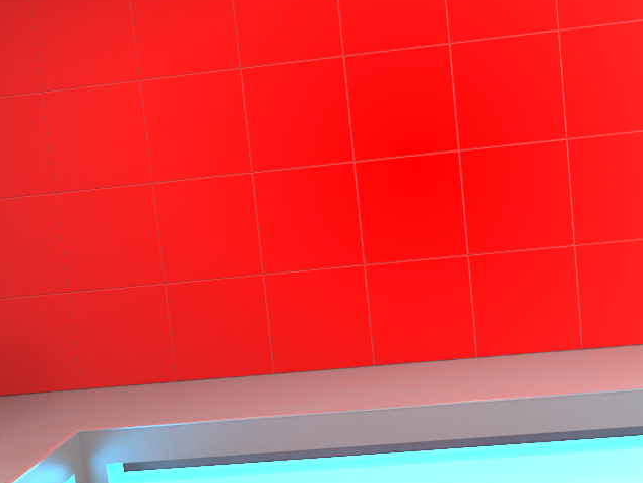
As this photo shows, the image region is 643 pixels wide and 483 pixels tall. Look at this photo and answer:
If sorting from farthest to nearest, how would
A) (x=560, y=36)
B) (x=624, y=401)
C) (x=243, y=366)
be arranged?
(x=243, y=366) > (x=560, y=36) > (x=624, y=401)

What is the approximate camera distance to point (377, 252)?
4358 millimetres

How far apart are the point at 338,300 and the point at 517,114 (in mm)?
1224

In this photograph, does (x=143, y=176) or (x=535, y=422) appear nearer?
(x=535, y=422)

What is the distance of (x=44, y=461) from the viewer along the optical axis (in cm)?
339

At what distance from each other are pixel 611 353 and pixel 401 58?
168 cm

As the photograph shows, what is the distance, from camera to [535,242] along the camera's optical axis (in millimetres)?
4276

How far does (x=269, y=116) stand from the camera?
14.3ft

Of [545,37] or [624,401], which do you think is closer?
[624,401]

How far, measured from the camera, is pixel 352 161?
4332 millimetres

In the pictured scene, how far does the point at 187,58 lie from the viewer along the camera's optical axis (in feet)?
14.3

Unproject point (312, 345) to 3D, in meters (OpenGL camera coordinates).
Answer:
(-0.05, -0.51, -4.43)

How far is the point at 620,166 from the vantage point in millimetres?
4207

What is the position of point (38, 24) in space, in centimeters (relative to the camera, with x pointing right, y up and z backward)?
(-138, 106, -444)

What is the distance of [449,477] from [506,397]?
40 cm

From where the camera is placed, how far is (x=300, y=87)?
14.2 feet

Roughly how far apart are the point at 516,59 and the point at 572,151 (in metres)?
0.50

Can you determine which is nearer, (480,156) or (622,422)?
(622,422)

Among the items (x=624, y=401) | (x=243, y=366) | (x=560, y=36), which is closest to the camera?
(x=624, y=401)

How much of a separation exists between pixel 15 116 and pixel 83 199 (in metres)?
0.53

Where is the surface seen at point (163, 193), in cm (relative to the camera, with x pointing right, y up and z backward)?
(-78, 23, -444)

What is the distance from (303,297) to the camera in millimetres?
4413

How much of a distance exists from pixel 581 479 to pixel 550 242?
1326 millimetres
